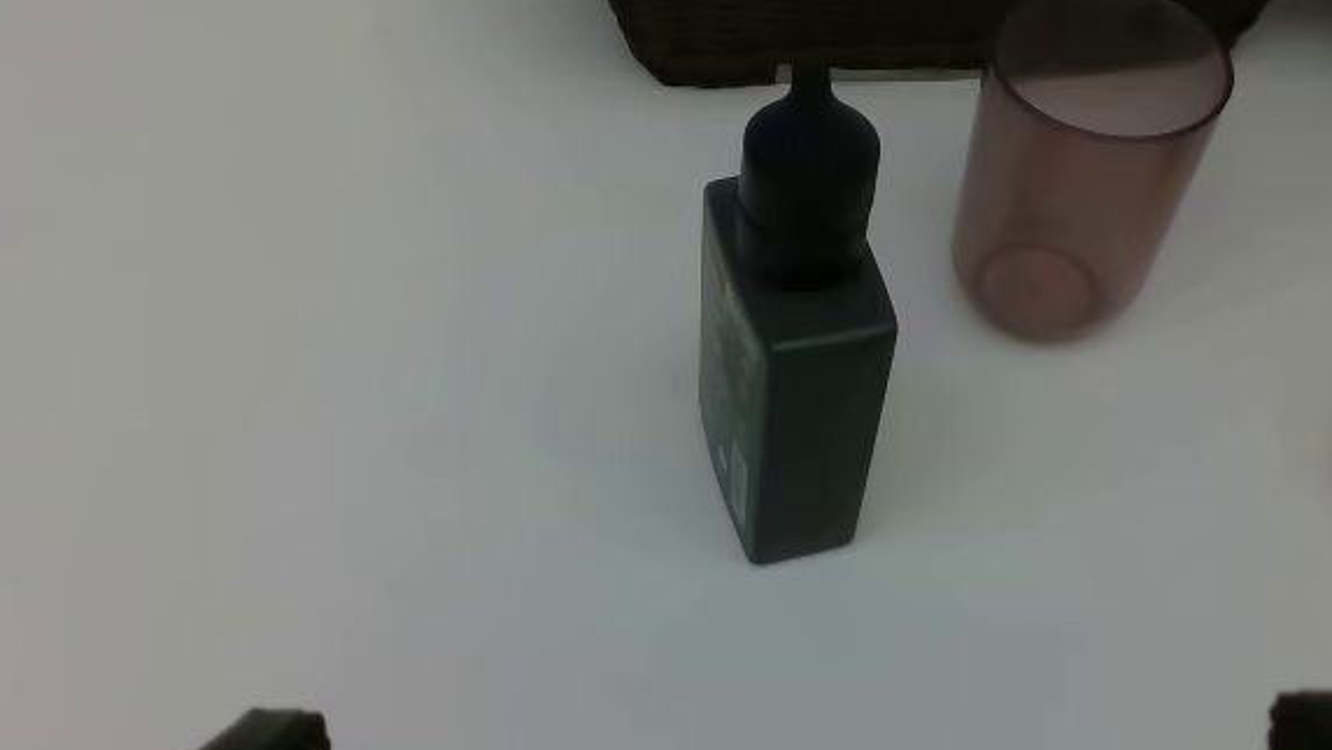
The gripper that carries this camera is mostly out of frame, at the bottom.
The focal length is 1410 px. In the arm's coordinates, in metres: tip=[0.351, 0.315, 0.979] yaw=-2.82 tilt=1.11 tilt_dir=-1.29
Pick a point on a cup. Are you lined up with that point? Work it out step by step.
Cup: at (1083, 161)
Where the gripper would land, going straight down: below the picture
Offset right in the picture: about 0.100 m
Offset up in the picture: about 0.245 m
Picture right, in the arm's axes = (cos(yaw), sin(yaw)) = (cos(-2.82), sin(-2.82)) = (-0.949, -0.316)
Picture up, in the arm's axes = (-sin(yaw), cos(yaw)) = (0.316, -0.949)
Move = offset right * picture right + offset up * picture up = 0.100 * (-0.949, -0.316) + 0.245 * (0.316, -0.949) = (-0.017, -0.264) m
New position = tip + move = (0.351, 0.315) + (-0.017, -0.264) = (0.334, 0.051) m
Length of the move = sqrt((-0.017)^2 + (-0.264)^2) = 0.265 m
Lined up (within 0.02 m)? 0.265 >= 0.02, so no
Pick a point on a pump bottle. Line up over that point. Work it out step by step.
Pump bottle: at (799, 359)
Where the gripper would land, going straight down: below the picture
Offset right in the picture: about 0.019 m
Offset up in the picture: about 0.168 m
Picture right, in the arm's axes = (cos(yaw), sin(yaw)) = (cos(-2.82), sin(-2.82)) = (-0.949, -0.316)
Picture up, in the arm's axes = (-sin(yaw), cos(yaw)) = (0.316, -0.949)
Move = offset right * picture right + offset up * picture up = 0.019 * (-0.949, -0.316) + 0.168 * (0.316, -0.949) = (0.035, -0.165) m
New position = tip + move = (0.351, 0.315) + (0.035, -0.165) = (0.386, 0.150) m
Length of the move = sqrt(0.035^2 + (-0.165)^2) = 0.169 m
Already lined up (within 0.02 m)? 0.169 >= 0.02, so no
